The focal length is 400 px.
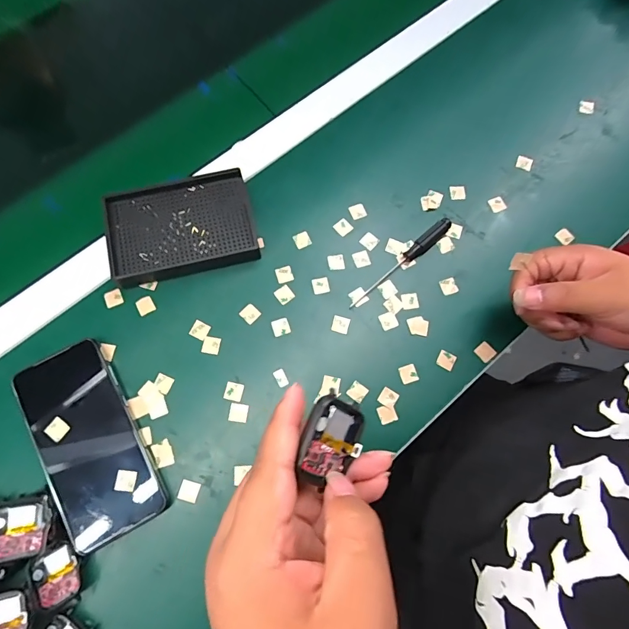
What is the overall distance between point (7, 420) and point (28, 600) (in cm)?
14.3

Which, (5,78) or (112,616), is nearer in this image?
(112,616)

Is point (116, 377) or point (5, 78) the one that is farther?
point (5, 78)

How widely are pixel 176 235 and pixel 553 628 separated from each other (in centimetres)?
38.3

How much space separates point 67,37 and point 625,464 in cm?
116.2

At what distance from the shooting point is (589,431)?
0.268 metres

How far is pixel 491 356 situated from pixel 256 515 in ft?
0.936

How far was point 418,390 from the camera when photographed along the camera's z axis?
0.364 m

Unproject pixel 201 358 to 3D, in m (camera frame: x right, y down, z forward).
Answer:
(-0.104, 0.040, 0.365)

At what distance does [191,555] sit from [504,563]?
23.6 centimetres

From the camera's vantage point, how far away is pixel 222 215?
1.270 feet

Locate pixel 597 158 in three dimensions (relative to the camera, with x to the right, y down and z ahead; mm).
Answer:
(315, -174, 447)

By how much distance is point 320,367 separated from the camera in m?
0.367

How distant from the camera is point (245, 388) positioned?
359 millimetres

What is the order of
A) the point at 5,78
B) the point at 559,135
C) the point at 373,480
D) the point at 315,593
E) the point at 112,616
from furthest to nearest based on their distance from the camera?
the point at 5,78 → the point at 559,135 → the point at 112,616 → the point at 373,480 → the point at 315,593

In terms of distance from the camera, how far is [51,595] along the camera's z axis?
0.984ft

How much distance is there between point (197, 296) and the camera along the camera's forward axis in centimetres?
37.8

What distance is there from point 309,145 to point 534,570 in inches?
16.03

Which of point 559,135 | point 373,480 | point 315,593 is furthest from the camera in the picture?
point 559,135

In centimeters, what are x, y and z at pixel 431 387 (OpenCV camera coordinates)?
(10.6, 6.7, 36.5)

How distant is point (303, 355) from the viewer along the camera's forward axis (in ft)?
1.211

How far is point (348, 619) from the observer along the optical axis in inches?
5.87

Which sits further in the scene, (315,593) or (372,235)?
(372,235)
